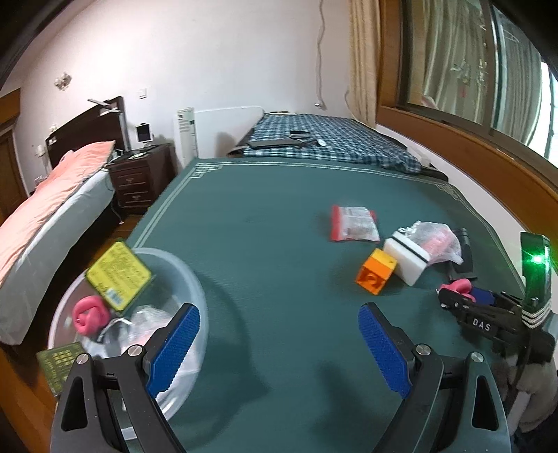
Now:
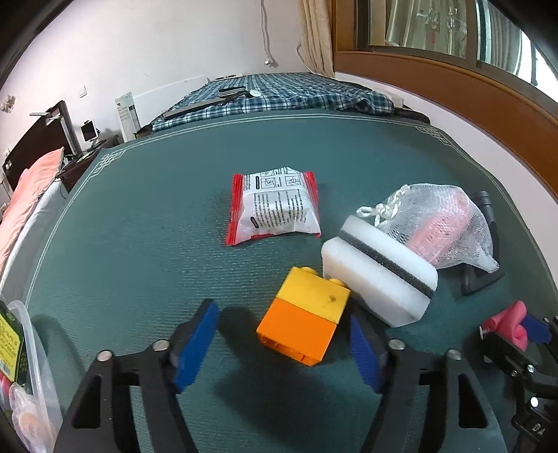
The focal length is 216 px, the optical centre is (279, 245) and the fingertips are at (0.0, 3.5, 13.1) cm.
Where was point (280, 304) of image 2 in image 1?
[372, 259]
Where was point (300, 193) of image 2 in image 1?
[371, 220]
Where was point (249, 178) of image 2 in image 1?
[344, 209]
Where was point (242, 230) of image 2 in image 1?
[342, 233]
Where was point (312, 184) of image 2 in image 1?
[373, 217]
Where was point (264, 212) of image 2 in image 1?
[355, 226]
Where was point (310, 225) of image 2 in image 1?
[374, 236]
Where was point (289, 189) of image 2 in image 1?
[366, 218]
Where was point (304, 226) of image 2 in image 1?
[371, 237]
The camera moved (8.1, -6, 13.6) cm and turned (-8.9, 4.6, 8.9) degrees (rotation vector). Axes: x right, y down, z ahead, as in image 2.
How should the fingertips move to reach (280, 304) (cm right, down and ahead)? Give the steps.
In image 1: (372, 259)
Lens distortion: small
Without the rotation = (372, 259) rotated by (8.9, -4.6, -8.9) degrees = (351, 213)
Disparity in y = 213 - 304 = -91 px
Pixels from centre = 213 - 245 = -32 px
Depth = (focal length * move down - pixels from centre * move ahead) / disparity = (216 * (-6) - (-32) * 13.6) / (-91) = (-1296 - (-435.2)) / (-91) = -860.8 / (-91) = 9.5 cm
Right of the camera = (x - centre x) * depth / focal length = (280 - 279) * 9.5 / 216 = 0.0 cm
Down from the camera = (y - centre y) * depth / focal length = (304 - 245) * 9.5 / 216 = 2.6 cm
Offset = (right, down, depth) - fingertips = (0.0, 2.6, 9.5) - (0.0, 3.5, 13.1) = (0.0, -0.9, -3.6) cm
Between the fingers? maybe
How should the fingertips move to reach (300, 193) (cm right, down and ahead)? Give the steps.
In image 1: (371, 220)
Lens distortion: too large to triangulate
Estimated depth: about 14.6 cm
Right of the camera = (x - centre x) * depth / focal length = (300 - 279) * 14.6 / 216 = 1.4 cm
Down from the camera = (y - centre y) * depth / focal length = (193 - 245) * 14.6 / 216 = -3.5 cm
Offset = (right, down, depth) - fingertips = (1.4, -3.5, 14.6) - (0.0, 3.5, 13.1) = (1.4, -7.0, 1.5) cm
Between the fingers? no
